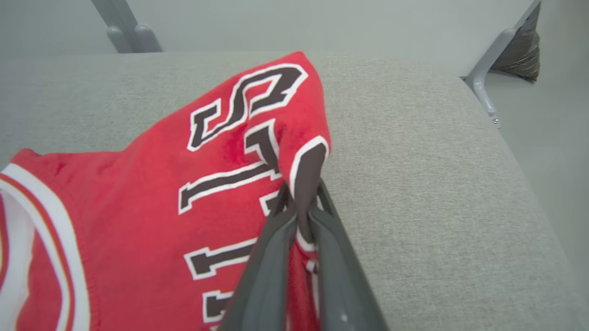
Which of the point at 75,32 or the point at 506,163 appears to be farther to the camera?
the point at 75,32

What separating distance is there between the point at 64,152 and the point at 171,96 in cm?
10.2

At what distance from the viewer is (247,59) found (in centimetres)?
27.3

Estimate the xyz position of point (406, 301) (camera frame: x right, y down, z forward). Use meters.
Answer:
(0.069, 0.084, 0.137)

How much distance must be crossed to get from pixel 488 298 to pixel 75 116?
0.36m

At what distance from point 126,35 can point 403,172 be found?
2.258 ft

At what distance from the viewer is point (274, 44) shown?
0.58 m

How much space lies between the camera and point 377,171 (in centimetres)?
18.4

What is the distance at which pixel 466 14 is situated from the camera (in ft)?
1.83

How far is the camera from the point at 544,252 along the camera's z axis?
0.15 m

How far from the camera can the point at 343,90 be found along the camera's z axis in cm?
23.2

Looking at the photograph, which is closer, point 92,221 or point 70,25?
point 92,221

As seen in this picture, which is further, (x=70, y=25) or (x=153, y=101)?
(x=70, y=25)

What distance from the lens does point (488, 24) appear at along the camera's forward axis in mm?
583

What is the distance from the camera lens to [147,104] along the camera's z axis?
22.0 centimetres

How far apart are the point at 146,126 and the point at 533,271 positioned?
324 millimetres

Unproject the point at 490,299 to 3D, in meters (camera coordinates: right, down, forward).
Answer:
(0.124, 0.085, 0.137)
